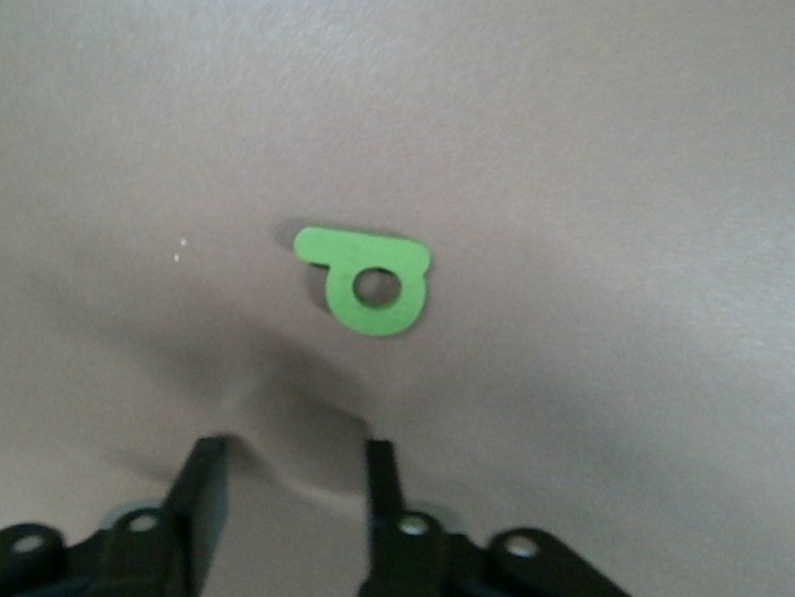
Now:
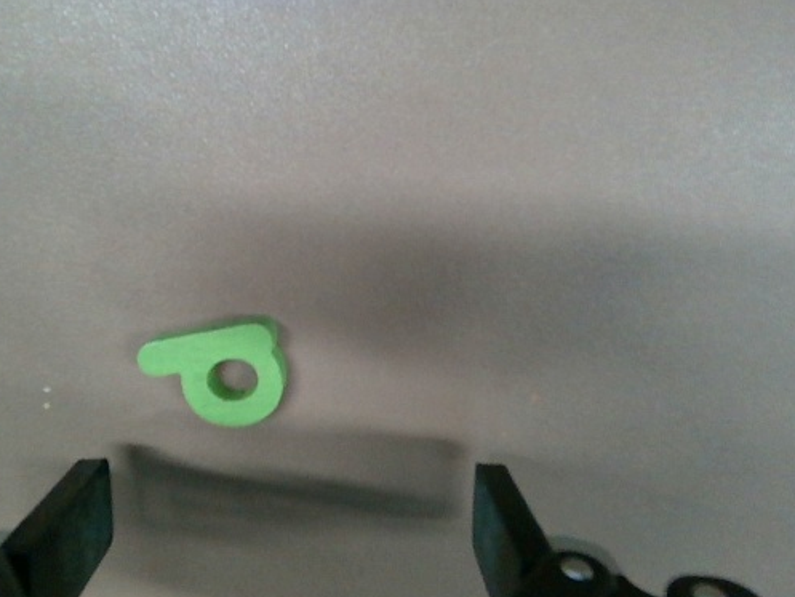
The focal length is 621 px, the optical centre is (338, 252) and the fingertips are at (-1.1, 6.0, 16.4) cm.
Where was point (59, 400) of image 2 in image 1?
[193, 256]
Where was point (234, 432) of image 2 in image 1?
[359, 339]
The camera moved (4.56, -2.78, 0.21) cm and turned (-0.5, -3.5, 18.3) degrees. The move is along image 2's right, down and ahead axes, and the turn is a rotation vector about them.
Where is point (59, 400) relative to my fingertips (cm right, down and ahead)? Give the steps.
In image 1: (193, 256)
Lens distortion: small
Without the rotation = (193, 256) rotated by (0.5, 3.5, -18.3) degrees = (239, 289)
Shift in x = 239 - 59 = 180 px
Pixels from centre = 239 - 338 = -99 px
Depth = (focal length · move right - pixels from centre · move ahead) / shift = (621 · 4.56 - (-99) · 0.21) / 180 = (2831.76 - (-20.79)) / 180 = 2852.55 / 180 = 15.8 cm
Right of the camera = (x - centre x) · depth / focal length = (59 - 338) · 15.8 / 621 = -7.1 cm
Down from the camera = (y - centre y) · depth / focal length = (400 - 252) · 15.8 / 621 = 3.8 cm
Offset = (right, down, depth) - fingertips = (-7.1, 3.8, 15.8) - (-1.1, 6.0, 16.4) = (-6.0, -2.2, -0.6) cm
Would the fingertips close on that exact spot? no
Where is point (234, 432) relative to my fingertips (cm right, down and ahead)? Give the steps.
In image 1: (359, 339)
Lens distortion: small
Without the rotation = (359, 339) rotated by (0.5, 3.5, -18.3) degrees = (422, 317)
Shift in x = 422 - 234 = 188 px
Pixels from centre = 422 - 338 = 84 px
Depth = (focal length · move right - pixels from centre · move ahead) / shift = (621 · 4.56 - 84 · 0.21) / 188 = (2831.76 - 17.64) / 188 = 2814.12 / 188 = 15.0 cm
Right of the camera = (x - centre x) · depth / focal length = (234 - 338) · 15.0 / 621 = -2.5 cm
Down from the camera = (y - centre y) · depth / focal length = (432 - 252) · 15.0 / 621 = 4.3 cm
Offset = (right, down, depth) - fingertips = (-2.5, 4.3, 15.0) - (-1.1, 6.0, 16.4) = (-1.4, -1.7, -1.4) cm
Would the fingertips close on that exact spot? maybe
